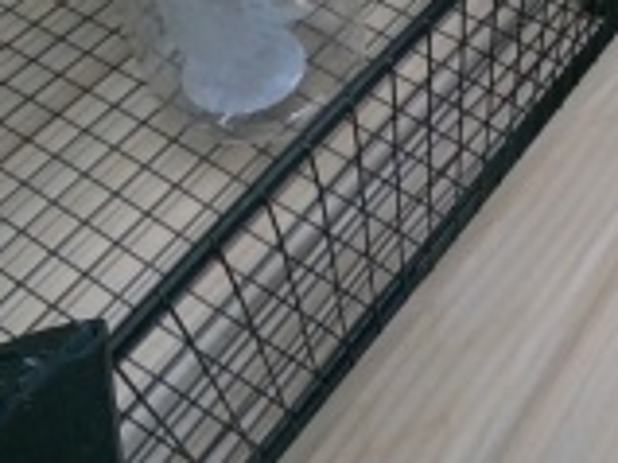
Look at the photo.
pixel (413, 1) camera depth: 32.2 cm
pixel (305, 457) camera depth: 23.7 cm
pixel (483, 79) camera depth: 30.0 cm
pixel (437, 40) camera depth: 31.2 cm
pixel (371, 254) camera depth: 26.3 cm
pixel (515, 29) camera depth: 31.2 cm
